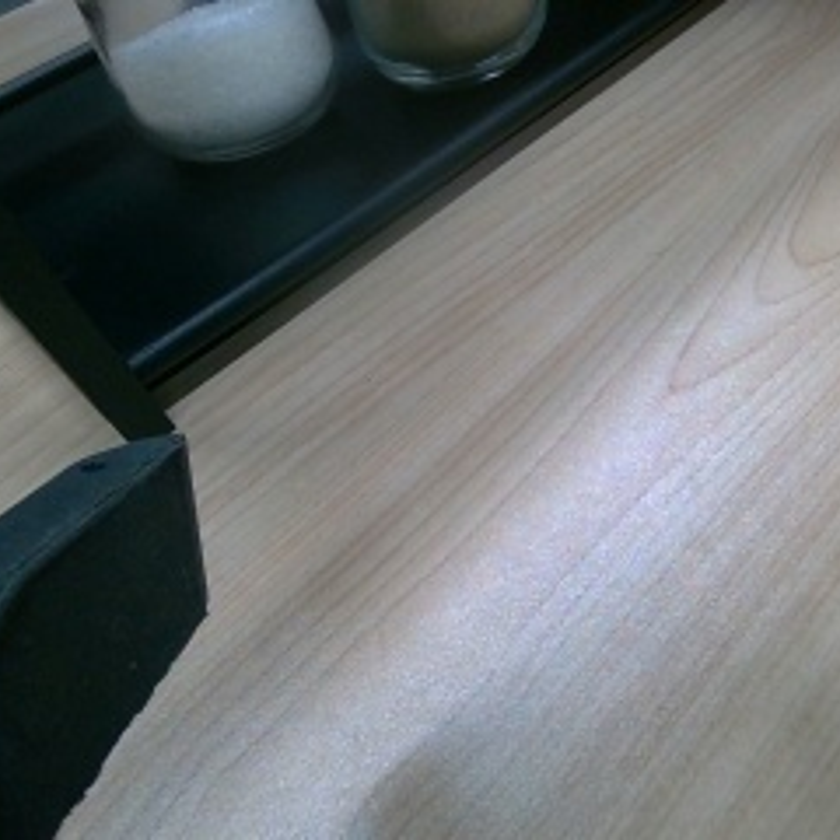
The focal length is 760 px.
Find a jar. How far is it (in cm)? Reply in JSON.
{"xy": [215, 61], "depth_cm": 20.0}
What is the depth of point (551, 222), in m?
0.196
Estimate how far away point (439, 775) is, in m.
0.113
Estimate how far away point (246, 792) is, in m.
0.116
